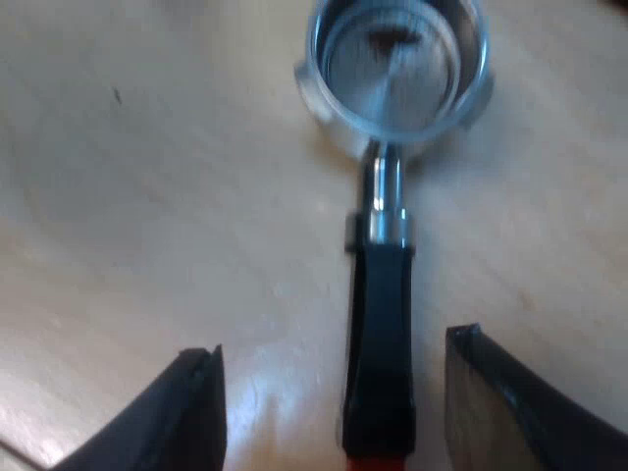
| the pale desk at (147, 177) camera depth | 25cm |
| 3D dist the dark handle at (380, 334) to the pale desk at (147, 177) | 12cm |
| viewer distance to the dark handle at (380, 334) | 21cm |
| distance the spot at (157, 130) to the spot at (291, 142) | 6cm |
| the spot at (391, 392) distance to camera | 21cm |
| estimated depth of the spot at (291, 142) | 26cm |
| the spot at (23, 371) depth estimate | 23cm |
